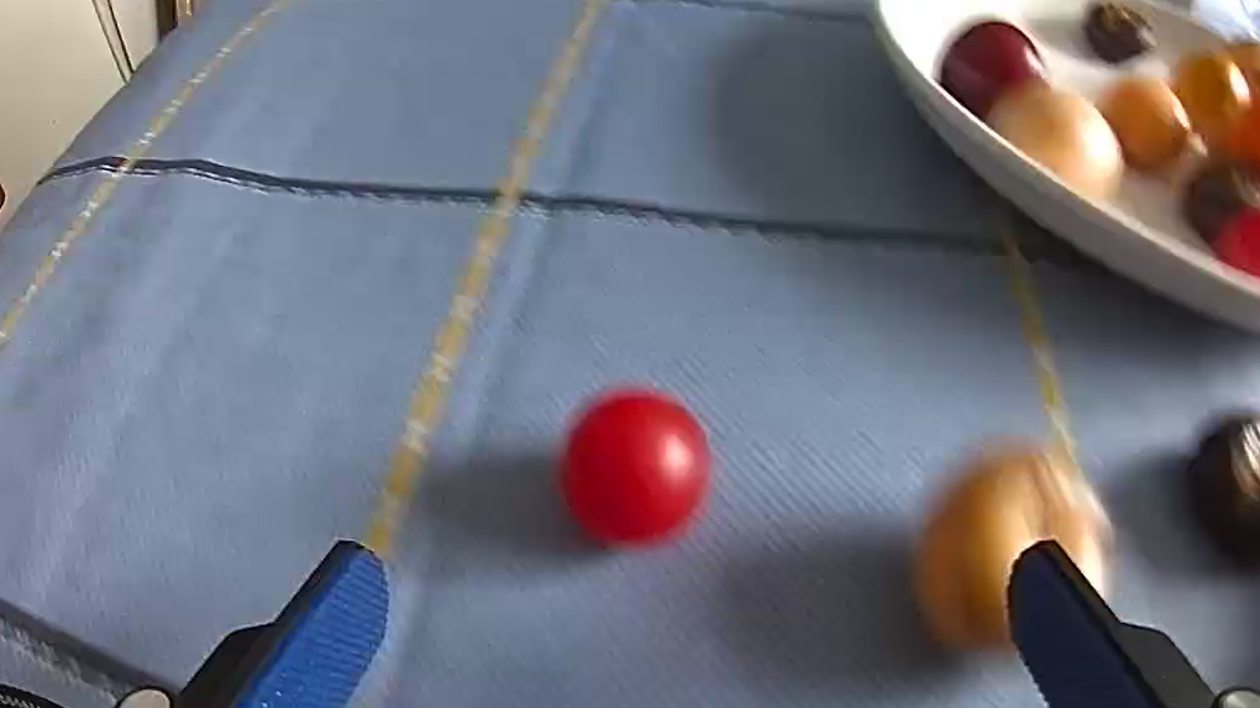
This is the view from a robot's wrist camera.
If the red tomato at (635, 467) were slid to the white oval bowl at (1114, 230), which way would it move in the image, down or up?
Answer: up
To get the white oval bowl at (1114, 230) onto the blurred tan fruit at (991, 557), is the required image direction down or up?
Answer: down
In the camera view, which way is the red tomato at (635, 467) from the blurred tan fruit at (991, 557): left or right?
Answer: left
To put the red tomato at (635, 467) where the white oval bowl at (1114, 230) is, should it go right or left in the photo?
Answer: right
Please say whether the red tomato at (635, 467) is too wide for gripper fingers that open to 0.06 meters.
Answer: Nope
